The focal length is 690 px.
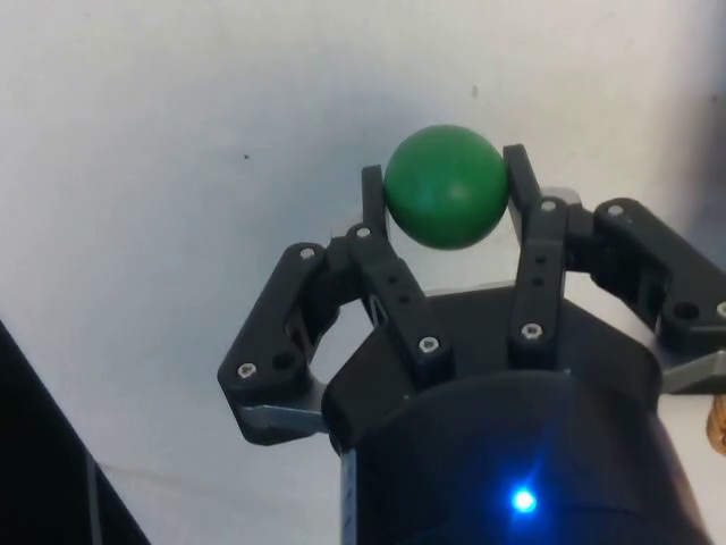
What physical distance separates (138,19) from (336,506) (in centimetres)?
39.4

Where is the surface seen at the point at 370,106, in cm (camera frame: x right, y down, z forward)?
(0.2, -8.2, 31.9)

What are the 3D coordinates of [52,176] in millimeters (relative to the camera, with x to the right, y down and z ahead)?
(-160, -55, 356)

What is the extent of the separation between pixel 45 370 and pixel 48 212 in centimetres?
13.7

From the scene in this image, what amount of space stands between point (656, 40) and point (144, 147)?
23.8cm

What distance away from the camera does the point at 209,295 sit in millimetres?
405

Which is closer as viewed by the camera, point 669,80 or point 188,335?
point 669,80

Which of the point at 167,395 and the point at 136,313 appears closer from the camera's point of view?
the point at 136,313

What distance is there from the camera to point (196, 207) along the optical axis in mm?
363

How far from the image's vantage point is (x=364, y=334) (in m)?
0.418

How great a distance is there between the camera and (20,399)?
0.480 meters

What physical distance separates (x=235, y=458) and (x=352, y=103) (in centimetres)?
30.3

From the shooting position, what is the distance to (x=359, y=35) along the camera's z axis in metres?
0.298

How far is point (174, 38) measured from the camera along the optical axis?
303mm

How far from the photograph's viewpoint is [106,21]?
0.299 m

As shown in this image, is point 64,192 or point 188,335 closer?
point 64,192

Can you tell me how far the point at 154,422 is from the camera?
1.611ft
